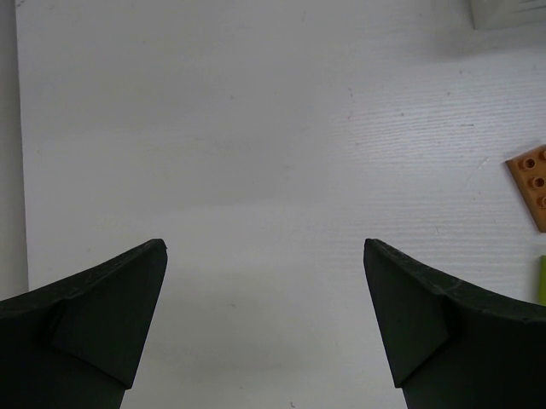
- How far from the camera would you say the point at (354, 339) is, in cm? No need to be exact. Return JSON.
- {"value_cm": 28}
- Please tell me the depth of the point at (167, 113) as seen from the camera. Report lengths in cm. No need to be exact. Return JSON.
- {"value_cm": 30}
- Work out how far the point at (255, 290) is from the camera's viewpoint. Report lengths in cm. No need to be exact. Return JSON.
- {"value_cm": 29}
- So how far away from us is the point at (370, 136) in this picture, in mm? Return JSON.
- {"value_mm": 276}
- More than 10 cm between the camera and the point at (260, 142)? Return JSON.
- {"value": true}
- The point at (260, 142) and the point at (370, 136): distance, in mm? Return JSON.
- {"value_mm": 92}
